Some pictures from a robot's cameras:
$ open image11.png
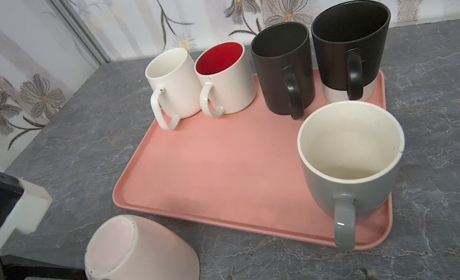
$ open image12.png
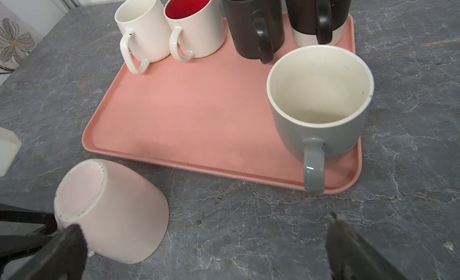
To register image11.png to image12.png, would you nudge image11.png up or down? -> up
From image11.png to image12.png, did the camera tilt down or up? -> down
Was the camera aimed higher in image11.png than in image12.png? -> yes
